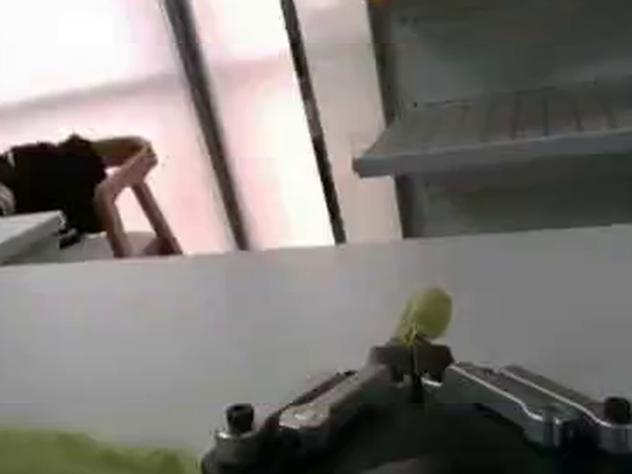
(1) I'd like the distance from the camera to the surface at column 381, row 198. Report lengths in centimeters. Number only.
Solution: 164.2
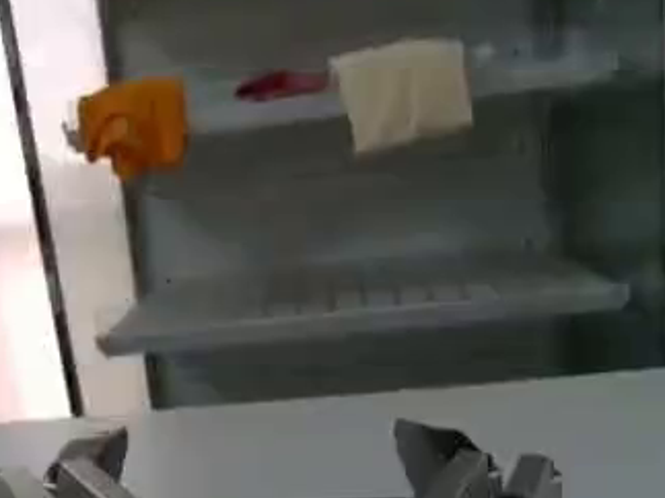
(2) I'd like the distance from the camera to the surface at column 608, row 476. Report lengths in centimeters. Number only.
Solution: 45.0
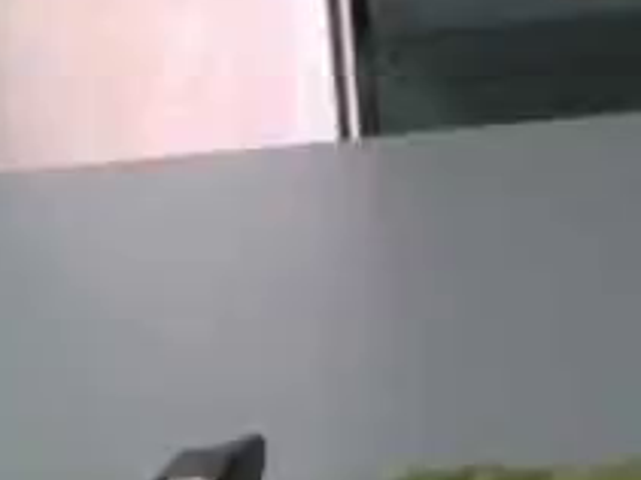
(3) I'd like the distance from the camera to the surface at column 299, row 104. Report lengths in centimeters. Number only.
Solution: 165.8
